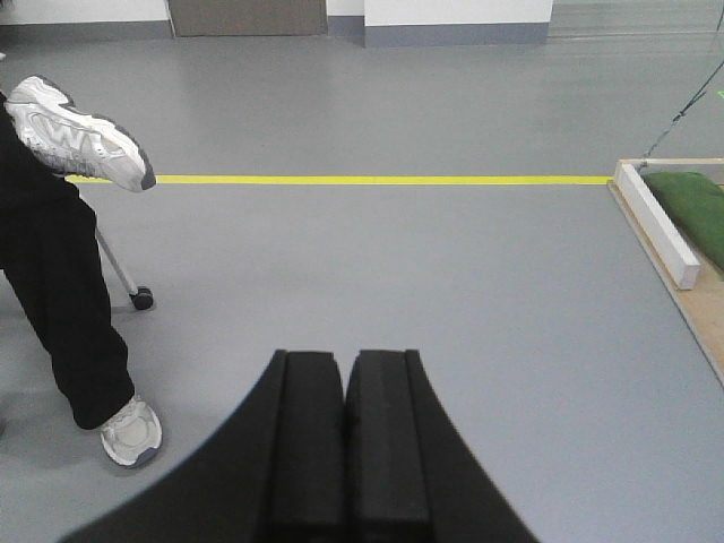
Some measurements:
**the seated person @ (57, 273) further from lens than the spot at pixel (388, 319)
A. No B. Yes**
A

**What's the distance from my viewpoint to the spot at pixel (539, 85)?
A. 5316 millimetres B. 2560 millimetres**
B

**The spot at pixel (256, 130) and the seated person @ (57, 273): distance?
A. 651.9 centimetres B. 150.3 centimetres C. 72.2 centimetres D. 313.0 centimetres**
B

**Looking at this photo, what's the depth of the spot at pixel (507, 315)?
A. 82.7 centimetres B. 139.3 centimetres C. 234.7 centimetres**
B

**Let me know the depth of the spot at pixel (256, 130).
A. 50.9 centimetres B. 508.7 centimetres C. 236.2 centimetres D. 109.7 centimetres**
C

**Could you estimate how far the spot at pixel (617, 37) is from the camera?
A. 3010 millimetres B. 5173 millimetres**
A

